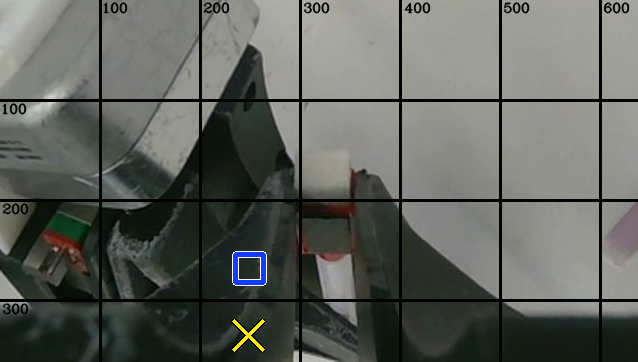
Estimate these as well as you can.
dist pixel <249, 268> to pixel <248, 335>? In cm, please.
2.6 cm
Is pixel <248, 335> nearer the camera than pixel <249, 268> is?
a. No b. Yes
b
